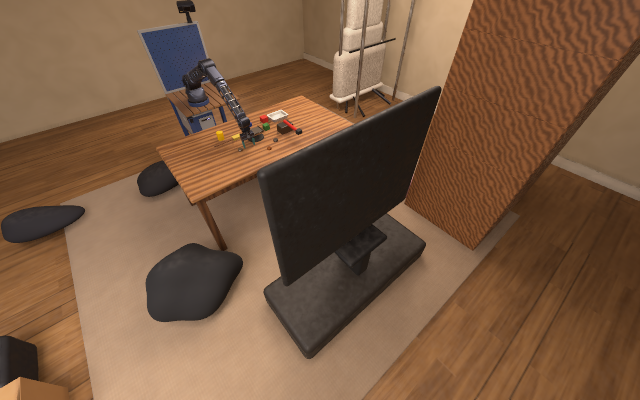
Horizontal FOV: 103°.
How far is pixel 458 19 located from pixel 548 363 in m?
3.766

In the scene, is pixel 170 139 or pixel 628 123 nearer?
pixel 628 123

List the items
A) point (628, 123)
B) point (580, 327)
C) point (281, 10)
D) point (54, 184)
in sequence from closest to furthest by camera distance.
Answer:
1. point (580, 327)
2. point (628, 123)
3. point (54, 184)
4. point (281, 10)

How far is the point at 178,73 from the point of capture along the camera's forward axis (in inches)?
106.31

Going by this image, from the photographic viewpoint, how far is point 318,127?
2439 mm

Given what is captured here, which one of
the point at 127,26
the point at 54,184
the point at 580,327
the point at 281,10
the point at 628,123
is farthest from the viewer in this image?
the point at 281,10

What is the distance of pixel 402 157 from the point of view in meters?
1.537

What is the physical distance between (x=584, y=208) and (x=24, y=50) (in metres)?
6.905

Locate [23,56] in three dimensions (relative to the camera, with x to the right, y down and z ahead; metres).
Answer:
(-3.833, -1.855, 3.311)

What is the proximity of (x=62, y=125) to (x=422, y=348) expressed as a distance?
18.270 ft

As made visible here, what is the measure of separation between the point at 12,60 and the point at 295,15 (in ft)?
14.610

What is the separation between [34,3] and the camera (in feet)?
10.298

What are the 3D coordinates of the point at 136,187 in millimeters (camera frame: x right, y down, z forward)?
(-2095, -143, 2925)

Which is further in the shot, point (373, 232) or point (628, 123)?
point (628, 123)

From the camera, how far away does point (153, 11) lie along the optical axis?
152.21 inches

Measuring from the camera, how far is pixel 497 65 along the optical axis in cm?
153.5

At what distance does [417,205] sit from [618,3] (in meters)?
1.762

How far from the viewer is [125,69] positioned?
403.1 cm

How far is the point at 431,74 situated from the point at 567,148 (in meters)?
1.983

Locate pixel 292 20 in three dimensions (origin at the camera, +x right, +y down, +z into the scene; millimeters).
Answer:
(-569, -3712, 5297)

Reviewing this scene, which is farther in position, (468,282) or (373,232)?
(468,282)

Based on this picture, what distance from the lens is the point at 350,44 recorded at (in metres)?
3.581

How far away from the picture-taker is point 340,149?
1090 millimetres
